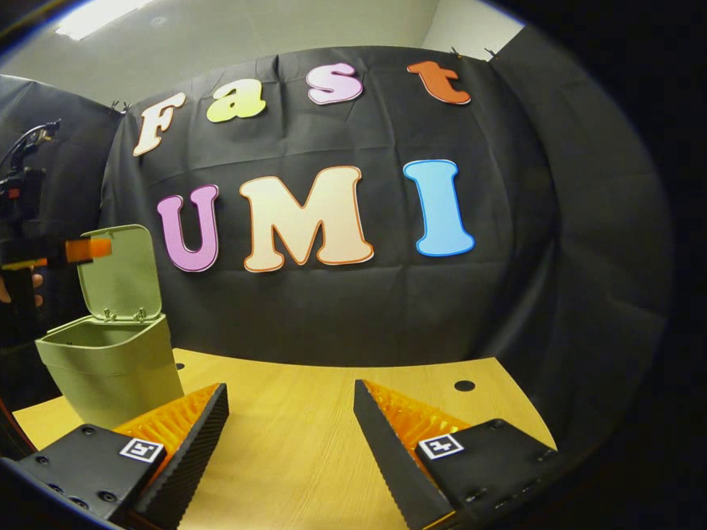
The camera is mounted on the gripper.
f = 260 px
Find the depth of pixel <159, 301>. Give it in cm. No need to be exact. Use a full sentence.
From the viewpoint of this photo, pixel <159, 301> is 37cm away.
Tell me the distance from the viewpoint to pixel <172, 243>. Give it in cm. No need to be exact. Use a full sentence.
The depth of pixel <172, 243> is 70cm.
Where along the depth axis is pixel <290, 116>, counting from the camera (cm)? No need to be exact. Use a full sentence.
From where the picture was taken, pixel <290, 116> is about 69cm away.
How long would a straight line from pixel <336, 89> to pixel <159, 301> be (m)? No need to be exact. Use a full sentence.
Pixel <159, 301> lies at a distance from pixel <336, 89> of about 0.87m.
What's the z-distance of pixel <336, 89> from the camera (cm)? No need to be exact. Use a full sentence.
Relative to the camera, pixel <336, 89> sits at a depth of 67cm.
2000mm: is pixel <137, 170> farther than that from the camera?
no
